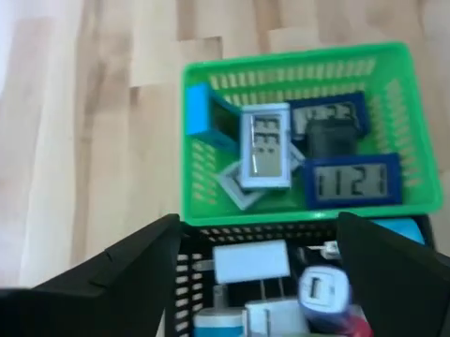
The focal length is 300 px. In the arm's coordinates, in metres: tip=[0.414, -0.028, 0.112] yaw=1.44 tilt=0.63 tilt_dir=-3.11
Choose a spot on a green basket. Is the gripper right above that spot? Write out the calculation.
Green basket: at (277, 78)
Where the gripper would land: (265, 238)
Offset right in the picture ~ 0.011 m
Offset up in the picture ~ 0.114 m
Picture right, in the arm's axes = (cos(yaw), sin(yaw)) = (cos(1.44), sin(1.44)) = (0.130, 0.991)
Picture up, in the arm's axes = (-sin(yaw), cos(yaw)) = (-0.991, 0.130)
Move = offset right * picture right + offset up * picture up = 0.011 * (0.130, 0.991) + 0.114 * (-0.991, 0.130) = (-0.112, 0.026) m
New position = tip + move = (0.414, -0.028) + (-0.112, 0.026) = (0.302, -0.002) m
Length of the move = sqrt((-0.112)**2 + 0.026**2) = 0.115 m
Lined up (within 0.02 m)? 0.115 >= 0.02, so no
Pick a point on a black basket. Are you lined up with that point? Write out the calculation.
Black basket: at (190, 299)
Where the gripper would land: (265, 238)
Offset right in the picture ~ -0.050 m
Offset up in the picture ~ -0.038 m
Picture right, in the arm's axes = (cos(yaw), sin(yaw)) = (cos(1.44), sin(1.44)) = (0.130, 0.991)
Picture up, in the arm's axes = (-sin(yaw), cos(yaw)) = (-0.991, 0.130)
Move = offset right * picture right + offset up * picture up = -0.050 * (0.130, 0.991) + (-0.038) * (-0.991, 0.130) = (0.031, -0.054) m
New position = tip + move = (0.414, -0.028) + (0.031, -0.054) = (0.445, -0.082) m
Length of the move = sqrt(0.031**2 + (-0.054)**2) = 0.062 m
Lined up (within 0.02 m)? 0.062 >= 0.02, so no
